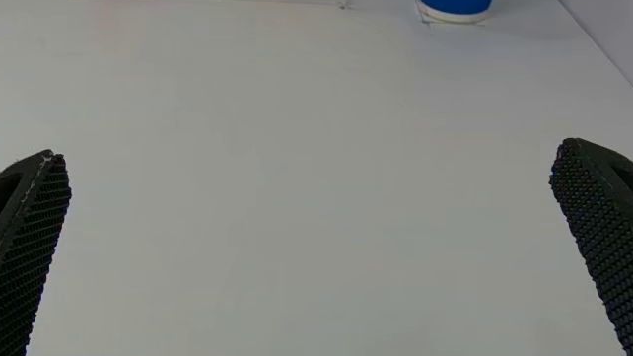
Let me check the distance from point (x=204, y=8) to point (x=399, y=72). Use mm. 174 millimetres.
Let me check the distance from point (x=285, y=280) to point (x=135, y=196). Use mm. 94 millimetres.
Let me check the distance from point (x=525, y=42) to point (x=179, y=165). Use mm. 306 millimetres.
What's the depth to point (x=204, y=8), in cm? 52.2 centimetres.
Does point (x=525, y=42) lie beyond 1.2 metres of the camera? Nope.
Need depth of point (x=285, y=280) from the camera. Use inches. 11.4 inches.
